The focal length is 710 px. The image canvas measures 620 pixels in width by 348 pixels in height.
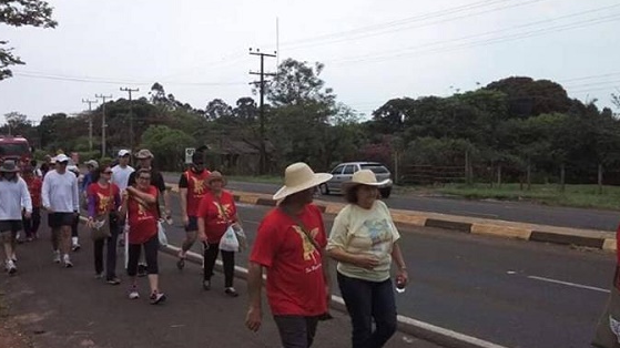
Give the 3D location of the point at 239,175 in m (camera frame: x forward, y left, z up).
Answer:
(61.40, 6.14, -0.15)

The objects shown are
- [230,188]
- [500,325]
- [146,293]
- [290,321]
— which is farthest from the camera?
[230,188]

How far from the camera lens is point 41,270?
10.9m

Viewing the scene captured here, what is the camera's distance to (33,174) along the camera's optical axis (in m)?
15.7

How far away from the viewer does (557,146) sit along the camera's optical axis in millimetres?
38867

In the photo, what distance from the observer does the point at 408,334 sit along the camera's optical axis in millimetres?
6811

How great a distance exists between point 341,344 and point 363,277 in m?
1.65

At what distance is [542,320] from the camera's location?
7379 mm

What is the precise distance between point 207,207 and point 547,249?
7.26 meters

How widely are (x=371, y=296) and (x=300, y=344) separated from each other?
0.87m

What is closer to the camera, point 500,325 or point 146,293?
point 500,325

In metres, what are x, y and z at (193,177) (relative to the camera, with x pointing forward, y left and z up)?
(9.88, 1.62, -0.05)

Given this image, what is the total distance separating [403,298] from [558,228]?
26.5 feet

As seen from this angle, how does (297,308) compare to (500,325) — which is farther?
(500,325)

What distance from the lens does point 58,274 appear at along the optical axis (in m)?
10.5

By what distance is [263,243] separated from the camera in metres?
4.34

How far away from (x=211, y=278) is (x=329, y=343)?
3374 millimetres

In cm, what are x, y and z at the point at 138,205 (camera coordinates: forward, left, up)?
(833, 203, -37)

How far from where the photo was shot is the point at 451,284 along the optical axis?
31.3ft

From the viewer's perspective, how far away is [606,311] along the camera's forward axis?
13.9 feet

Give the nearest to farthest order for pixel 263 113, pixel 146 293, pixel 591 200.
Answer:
pixel 146 293, pixel 591 200, pixel 263 113

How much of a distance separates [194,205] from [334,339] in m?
3.95
